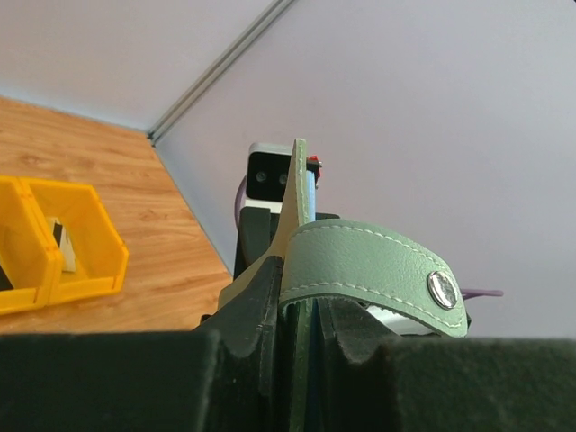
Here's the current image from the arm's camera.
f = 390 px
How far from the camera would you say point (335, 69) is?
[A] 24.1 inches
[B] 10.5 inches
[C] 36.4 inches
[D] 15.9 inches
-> C
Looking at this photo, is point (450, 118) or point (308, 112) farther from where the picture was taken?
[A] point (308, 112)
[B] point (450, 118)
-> A
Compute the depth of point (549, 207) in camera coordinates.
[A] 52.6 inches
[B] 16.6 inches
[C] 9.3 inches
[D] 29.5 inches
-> D
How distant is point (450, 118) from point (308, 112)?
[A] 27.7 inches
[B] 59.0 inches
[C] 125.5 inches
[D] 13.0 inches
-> D
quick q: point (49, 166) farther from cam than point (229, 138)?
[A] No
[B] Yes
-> A
